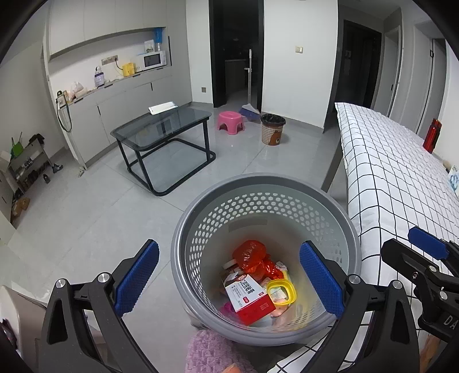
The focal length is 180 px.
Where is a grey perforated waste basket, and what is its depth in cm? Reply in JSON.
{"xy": [265, 184], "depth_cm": 31.0}
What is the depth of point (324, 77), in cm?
154.9
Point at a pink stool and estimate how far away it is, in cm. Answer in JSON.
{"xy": [230, 120], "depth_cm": 182.3}
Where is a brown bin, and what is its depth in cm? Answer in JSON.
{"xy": [272, 129], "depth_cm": 160.5}
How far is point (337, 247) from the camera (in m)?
0.232
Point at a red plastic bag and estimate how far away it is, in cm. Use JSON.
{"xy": [252, 257], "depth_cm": 35.7}
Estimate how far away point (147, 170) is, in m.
1.493
